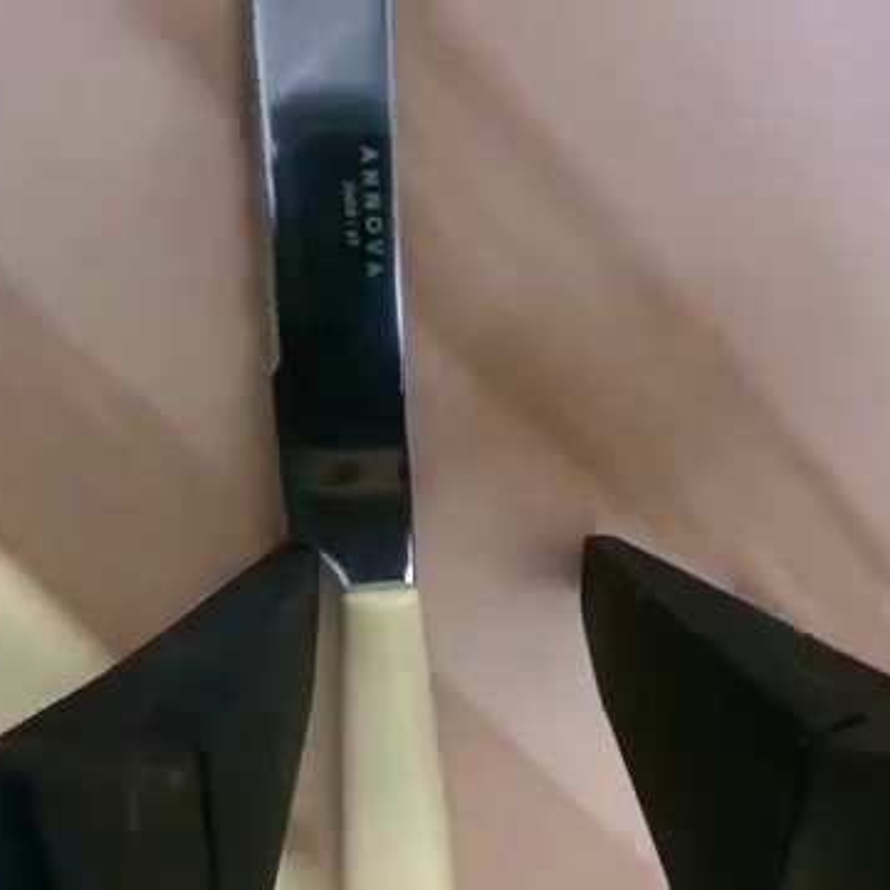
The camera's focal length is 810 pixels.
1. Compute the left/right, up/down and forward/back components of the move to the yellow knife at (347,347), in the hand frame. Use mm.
16 millimeters to the left, 33 millimeters up and 4 millimeters back to reach the yellow knife at (347,347).
